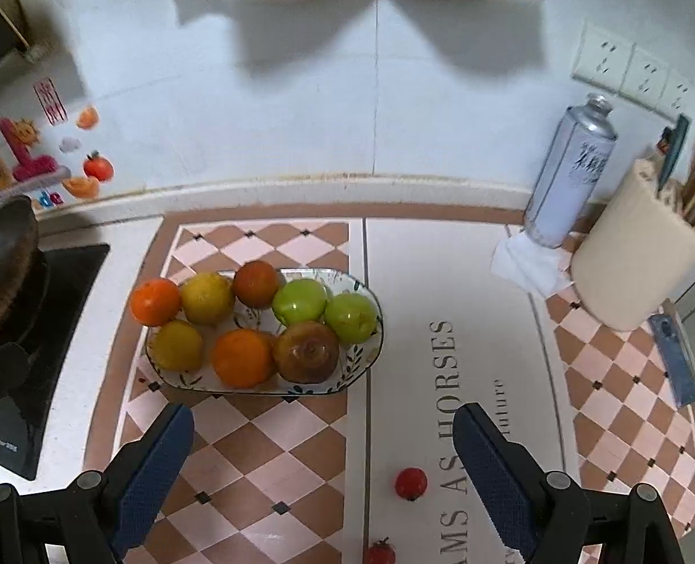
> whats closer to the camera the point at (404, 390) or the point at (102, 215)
The point at (404, 390).
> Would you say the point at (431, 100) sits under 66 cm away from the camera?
Yes.
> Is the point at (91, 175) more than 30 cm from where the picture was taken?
Yes.
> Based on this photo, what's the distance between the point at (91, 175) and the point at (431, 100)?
About 53.4 cm.
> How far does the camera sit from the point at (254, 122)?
About 42.4 cm.
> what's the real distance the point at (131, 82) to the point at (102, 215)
About 27.2 cm.
